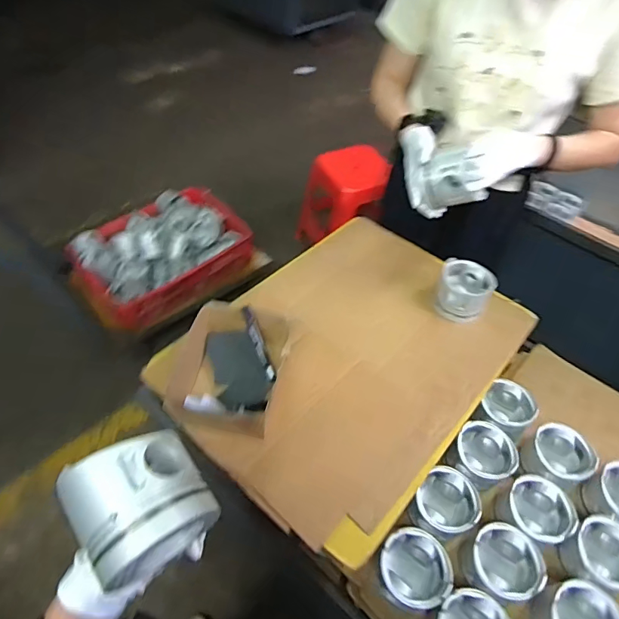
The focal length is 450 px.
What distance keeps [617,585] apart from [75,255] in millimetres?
1752

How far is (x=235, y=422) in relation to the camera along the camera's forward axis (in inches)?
25.61

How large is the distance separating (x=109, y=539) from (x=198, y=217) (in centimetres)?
163.0

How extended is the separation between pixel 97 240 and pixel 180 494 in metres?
1.56

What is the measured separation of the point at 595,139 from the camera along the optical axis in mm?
876

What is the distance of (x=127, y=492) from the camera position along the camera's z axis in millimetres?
351

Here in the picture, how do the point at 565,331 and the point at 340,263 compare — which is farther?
the point at 565,331

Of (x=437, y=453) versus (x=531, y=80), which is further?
(x=531, y=80)

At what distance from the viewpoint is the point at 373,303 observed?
3.177 feet

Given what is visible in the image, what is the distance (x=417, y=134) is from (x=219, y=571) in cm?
130.3

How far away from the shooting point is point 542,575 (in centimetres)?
66.3

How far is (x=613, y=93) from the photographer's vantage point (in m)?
0.82

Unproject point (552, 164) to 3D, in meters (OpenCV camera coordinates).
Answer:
(0.460, -0.274, 0.854)

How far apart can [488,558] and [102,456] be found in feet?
2.11

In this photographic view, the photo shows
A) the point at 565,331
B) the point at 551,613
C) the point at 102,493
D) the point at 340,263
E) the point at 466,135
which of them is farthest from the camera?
the point at 565,331

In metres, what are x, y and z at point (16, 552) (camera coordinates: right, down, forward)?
(-0.815, 0.676, 1.256)

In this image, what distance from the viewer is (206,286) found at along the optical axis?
70.54 inches

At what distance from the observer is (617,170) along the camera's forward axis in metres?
1.76

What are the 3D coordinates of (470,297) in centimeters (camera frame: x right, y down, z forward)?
(31.4, -2.3, 87.9)

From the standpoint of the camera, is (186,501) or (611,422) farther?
(611,422)

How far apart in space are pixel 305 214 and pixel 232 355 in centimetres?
129.1

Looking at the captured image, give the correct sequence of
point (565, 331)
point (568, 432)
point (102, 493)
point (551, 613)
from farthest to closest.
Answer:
1. point (565, 331)
2. point (568, 432)
3. point (551, 613)
4. point (102, 493)

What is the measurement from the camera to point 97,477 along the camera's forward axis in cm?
35.7
